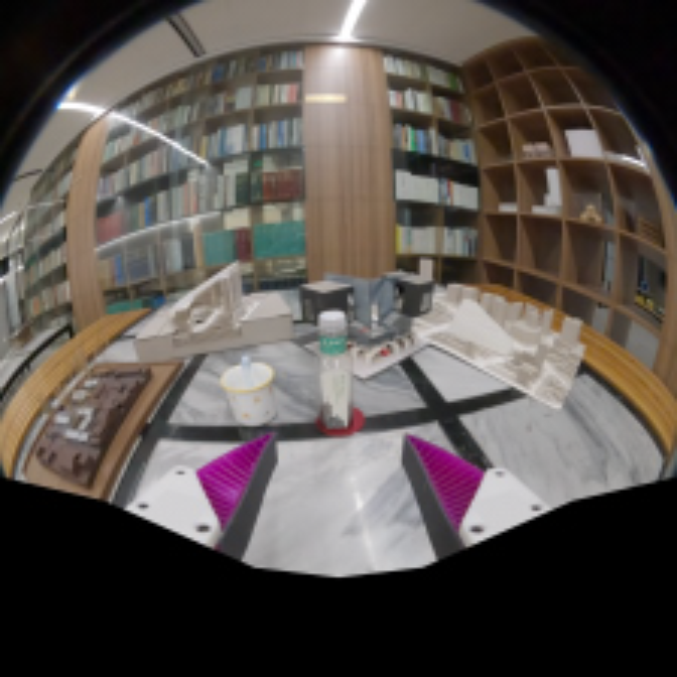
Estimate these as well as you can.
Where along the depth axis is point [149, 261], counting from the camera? 1.91 m
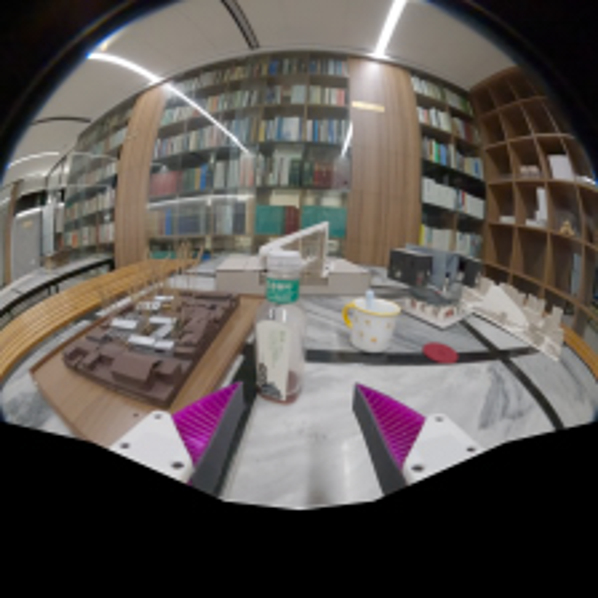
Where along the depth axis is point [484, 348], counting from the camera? 0.45 m
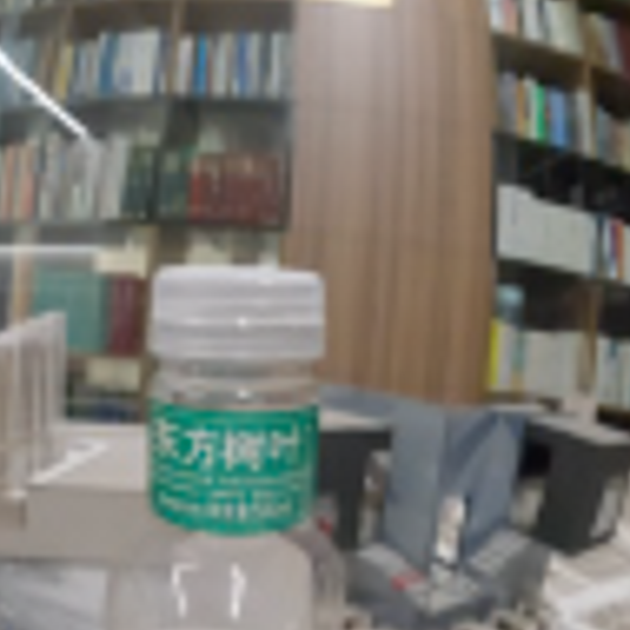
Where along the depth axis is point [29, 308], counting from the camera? 1.97 m
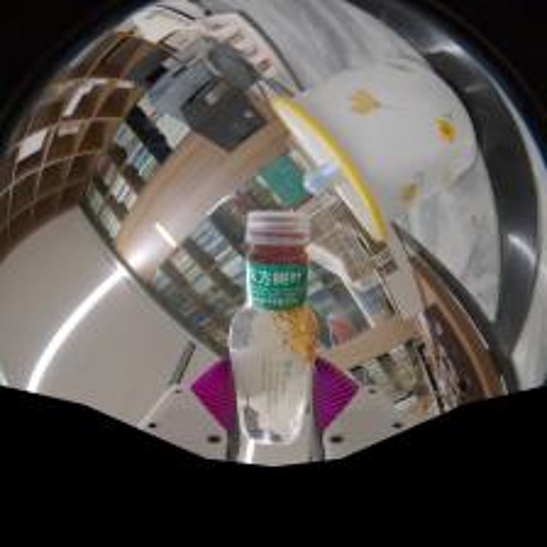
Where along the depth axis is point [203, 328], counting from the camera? 2.82 m
